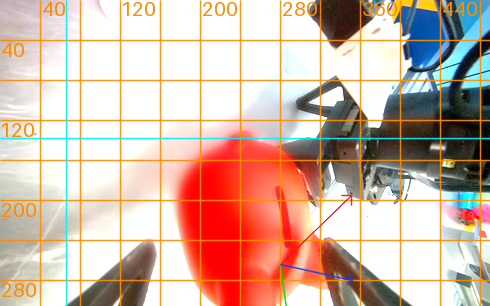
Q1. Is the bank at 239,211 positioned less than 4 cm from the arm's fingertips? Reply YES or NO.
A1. YES

